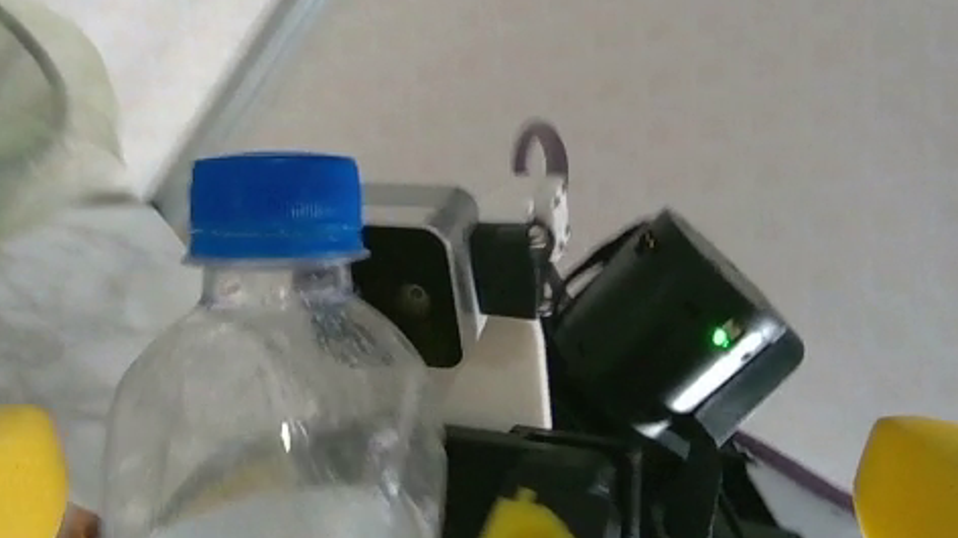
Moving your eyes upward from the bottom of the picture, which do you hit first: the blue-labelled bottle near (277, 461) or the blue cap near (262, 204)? The blue-labelled bottle
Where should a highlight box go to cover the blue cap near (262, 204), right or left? Left
